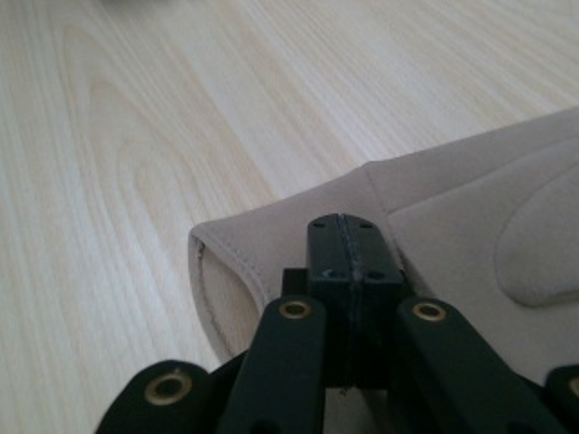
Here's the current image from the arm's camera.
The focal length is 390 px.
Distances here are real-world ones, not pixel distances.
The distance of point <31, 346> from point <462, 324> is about 13 cm.
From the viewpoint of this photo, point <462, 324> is 7 cm away.
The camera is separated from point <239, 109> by 15 cm.
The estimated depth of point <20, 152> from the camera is 16 cm.
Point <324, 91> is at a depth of 15 cm.
